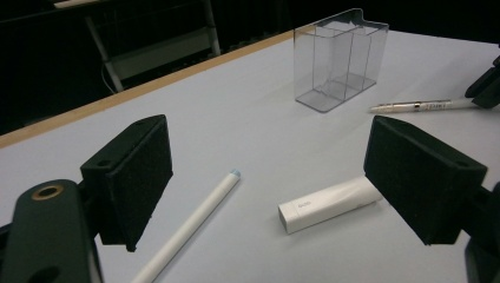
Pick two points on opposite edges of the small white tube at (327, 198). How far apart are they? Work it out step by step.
True size ≈ 2.3 cm
Edges: (324, 189), (334, 216)
Apparent size = √((334 - 324)² + (216 - 189)²) = 29 px
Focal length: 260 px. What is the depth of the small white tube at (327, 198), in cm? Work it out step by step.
Depth = focal length × true size / apparent size = 260 × 2.3 / 29 = 20.6 cm
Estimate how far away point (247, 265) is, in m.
0.200
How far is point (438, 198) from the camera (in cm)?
7.1
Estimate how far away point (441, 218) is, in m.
0.072
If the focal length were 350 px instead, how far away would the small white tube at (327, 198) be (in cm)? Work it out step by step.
Depth = focal length × true size / apparent size = 350 × 2.3 / 29 = 27.8 cm
